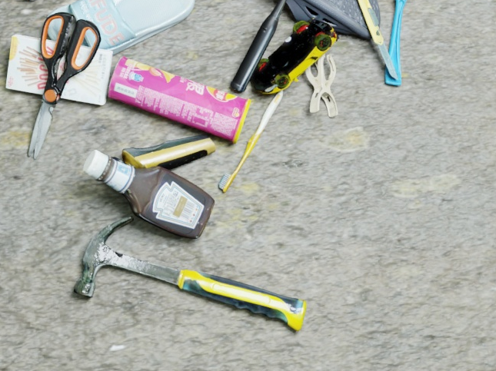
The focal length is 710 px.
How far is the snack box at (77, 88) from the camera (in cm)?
109.4
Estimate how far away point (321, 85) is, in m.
1.09
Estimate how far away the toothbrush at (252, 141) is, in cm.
109.0
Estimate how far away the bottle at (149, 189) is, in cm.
100.3
